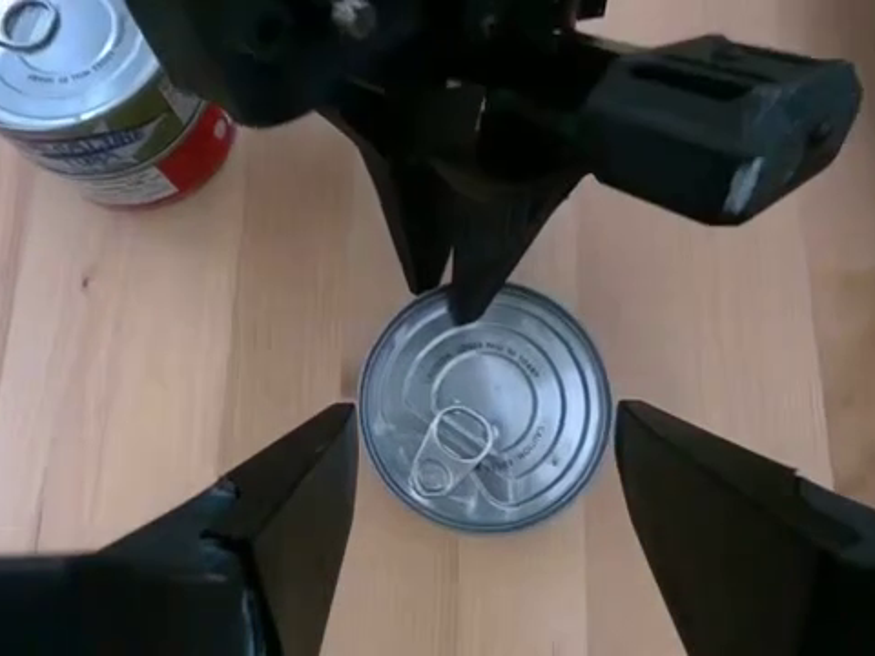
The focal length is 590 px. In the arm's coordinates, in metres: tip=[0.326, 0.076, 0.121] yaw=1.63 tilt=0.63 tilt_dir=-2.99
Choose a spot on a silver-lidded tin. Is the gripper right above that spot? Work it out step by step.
Silver-lidded tin: at (487, 409)
Spot straight below the gripper: (477, 456)
Offset right in the picture ≈ 0.004 m
Offset up in the picture ≈ 0.016 m
Picture right, in the arm's axes = (cos(yaw), sin(yaw)) = (cos(1.63), sin(1.63)) = (-0.059, 0.998)
Picture up, in the arm's axes = (-sin(yaw), cos(yaw)) = (-0.998, -0.059)
Move = offset right * picture right + offset up * picture up = 0.004 * (-0.059, 0.998) + 0.016 * (-0.998, -0.059) = (-0.016, 0.003) m
New position = tip + move = (0.326, 0.076) + (-0.016, 0.003) = (0.310, 0.079) m
Length of the move = sqrt((-0.016)^2 + 0.003^2) = 0.016 m
Lined up (within 0.02 m)? 0.016 < 0.02, so yes
